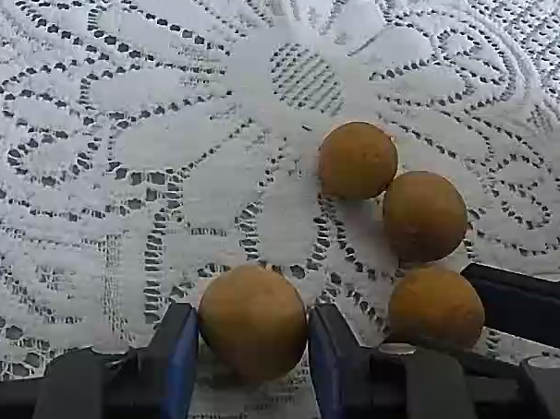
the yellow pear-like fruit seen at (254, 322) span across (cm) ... 3
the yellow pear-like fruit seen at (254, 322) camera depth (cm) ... 15
